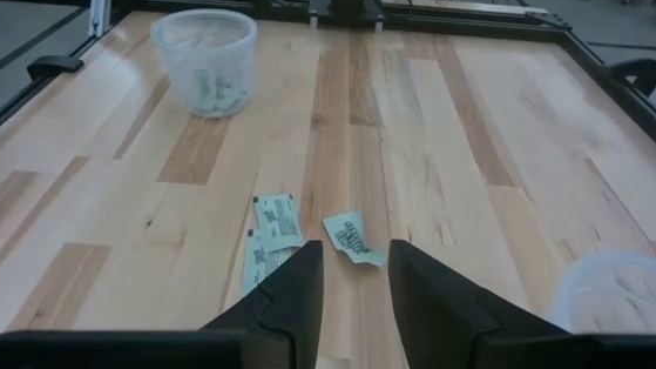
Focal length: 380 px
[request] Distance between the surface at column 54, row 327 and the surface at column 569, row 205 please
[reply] about 428 mm
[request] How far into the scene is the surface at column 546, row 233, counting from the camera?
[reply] about 331 mm
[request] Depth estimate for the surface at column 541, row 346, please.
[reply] about 45 mm
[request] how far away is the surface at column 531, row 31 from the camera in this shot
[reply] about 647 mm
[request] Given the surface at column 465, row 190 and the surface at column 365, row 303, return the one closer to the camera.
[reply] the surface at column 365, row 303
